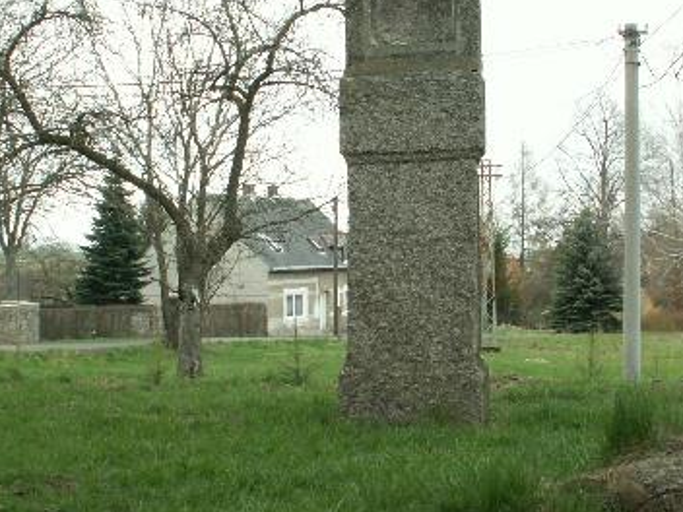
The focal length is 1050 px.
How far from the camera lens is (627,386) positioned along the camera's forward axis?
7.13m

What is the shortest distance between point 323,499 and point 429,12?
3910mm

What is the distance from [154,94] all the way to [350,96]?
34.4 feet

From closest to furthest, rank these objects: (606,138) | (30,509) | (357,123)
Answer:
(30,509), (357,123), (606,138)

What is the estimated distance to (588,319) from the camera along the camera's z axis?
3856cm

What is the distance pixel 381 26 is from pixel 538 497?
13.7ft

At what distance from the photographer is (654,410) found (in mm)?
4970

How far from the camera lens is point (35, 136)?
12745mm

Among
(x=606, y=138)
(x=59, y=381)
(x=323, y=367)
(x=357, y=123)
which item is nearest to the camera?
(x=357, y=123)

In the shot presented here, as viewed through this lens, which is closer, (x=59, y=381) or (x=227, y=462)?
(x=227, y=462)

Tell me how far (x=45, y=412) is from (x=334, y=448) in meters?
3.02

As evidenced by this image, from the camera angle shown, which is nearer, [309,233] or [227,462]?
[227,462]

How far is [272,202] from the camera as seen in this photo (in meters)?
20.2

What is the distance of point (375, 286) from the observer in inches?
282

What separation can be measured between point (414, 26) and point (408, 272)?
1719mm

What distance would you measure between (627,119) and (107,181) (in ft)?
26.4

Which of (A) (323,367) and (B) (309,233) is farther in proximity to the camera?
(B) (309,233)

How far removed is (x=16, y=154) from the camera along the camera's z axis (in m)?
12.7

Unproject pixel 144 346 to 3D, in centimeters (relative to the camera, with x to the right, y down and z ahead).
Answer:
(-557, 255, 2986)

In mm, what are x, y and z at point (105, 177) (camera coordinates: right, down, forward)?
(-3655, -1220, 16370)

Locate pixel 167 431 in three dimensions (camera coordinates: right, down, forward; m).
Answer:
(-1.12, 1.13, 6.79)

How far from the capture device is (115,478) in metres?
5.44

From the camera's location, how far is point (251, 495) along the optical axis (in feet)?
15.9
